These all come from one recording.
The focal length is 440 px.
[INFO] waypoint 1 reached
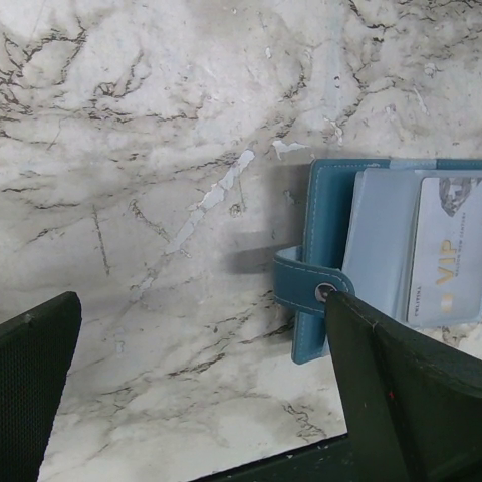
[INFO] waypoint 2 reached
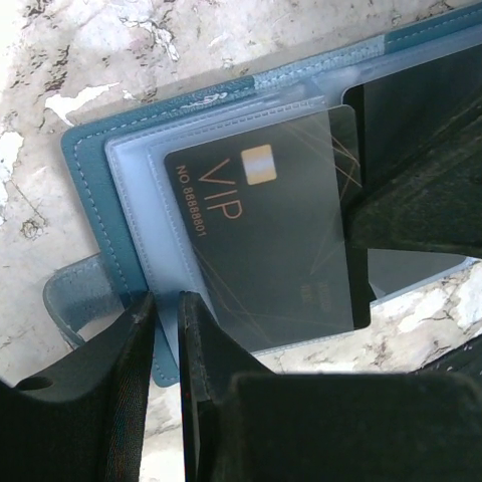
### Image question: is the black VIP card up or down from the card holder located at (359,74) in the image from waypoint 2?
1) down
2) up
1

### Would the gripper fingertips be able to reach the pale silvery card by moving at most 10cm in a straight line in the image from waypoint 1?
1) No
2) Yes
1

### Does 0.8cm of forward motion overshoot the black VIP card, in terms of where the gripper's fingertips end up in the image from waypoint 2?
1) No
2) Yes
1

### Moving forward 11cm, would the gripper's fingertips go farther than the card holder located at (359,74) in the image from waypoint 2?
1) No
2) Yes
2

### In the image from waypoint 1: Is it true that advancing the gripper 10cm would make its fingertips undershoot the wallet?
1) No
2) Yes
1

